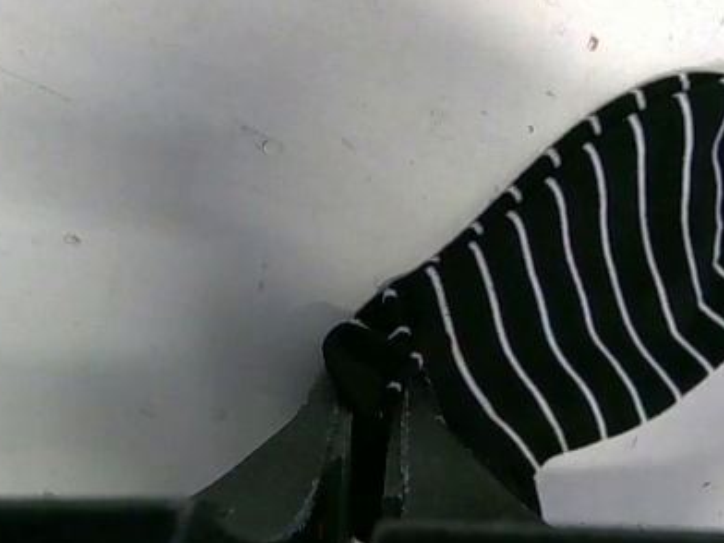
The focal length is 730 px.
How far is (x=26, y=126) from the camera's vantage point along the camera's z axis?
11.4 cm

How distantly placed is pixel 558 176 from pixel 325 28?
0.063m

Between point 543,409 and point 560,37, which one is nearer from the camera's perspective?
point 560,37

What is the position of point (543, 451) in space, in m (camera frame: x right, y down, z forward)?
(0.049, 0.048, 0.188)

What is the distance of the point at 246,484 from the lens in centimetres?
8.4

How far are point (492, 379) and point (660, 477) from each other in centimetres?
9.5

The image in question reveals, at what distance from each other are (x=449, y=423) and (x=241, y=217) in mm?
73

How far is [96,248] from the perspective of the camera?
125mm

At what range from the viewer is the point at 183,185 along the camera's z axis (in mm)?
128

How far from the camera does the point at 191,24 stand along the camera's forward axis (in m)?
0.119

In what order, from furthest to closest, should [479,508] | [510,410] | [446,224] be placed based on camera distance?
1. [510,410]
2. [446,224]
3. [479,508]

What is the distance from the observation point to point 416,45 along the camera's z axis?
137 mm

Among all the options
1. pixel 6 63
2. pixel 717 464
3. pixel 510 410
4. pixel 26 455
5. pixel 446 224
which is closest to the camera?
pixel 6 63

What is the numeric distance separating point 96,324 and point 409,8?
0.080 meters

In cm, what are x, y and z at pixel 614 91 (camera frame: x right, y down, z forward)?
(5.7, -4.1, 16.1)

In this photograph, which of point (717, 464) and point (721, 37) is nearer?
point (721, 37)

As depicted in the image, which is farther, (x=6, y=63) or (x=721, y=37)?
(x=721, y=37)

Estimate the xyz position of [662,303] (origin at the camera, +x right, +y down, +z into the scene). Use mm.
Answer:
(80, 9, 187)

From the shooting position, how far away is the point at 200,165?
0.128 metres

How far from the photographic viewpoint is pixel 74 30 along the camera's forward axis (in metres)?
0.113

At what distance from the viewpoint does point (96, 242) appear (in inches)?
4.92

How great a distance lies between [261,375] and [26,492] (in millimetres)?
47
